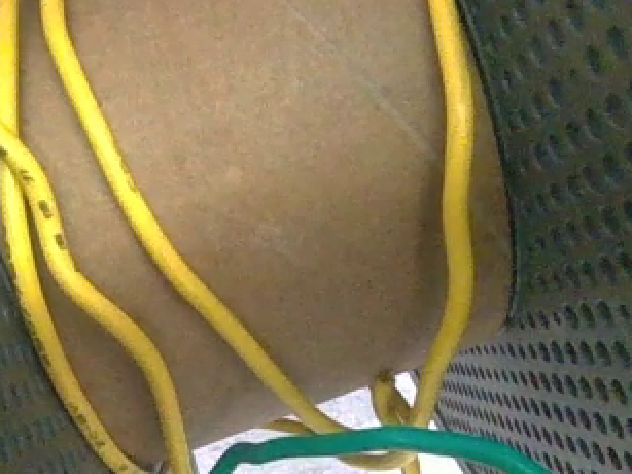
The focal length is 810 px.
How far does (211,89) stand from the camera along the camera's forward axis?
0.374 feet

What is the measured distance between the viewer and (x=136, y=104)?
0.371 feet

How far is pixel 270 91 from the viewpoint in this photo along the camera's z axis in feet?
0.377

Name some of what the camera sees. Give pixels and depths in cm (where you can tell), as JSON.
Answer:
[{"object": "spool", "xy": [237, 128], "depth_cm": 11.5}, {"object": "green cable", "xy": [402, 439]}]

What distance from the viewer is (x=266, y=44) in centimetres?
11.5

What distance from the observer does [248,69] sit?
114 millimetres
